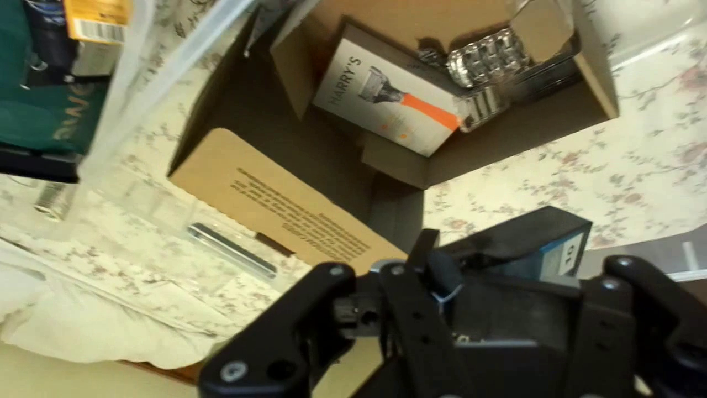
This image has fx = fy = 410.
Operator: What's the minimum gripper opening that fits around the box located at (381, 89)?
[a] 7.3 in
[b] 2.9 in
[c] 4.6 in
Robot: c
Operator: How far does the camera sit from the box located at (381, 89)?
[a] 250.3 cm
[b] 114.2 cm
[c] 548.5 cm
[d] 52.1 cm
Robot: d
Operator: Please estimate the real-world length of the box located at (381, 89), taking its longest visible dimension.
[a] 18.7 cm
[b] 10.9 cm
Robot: a
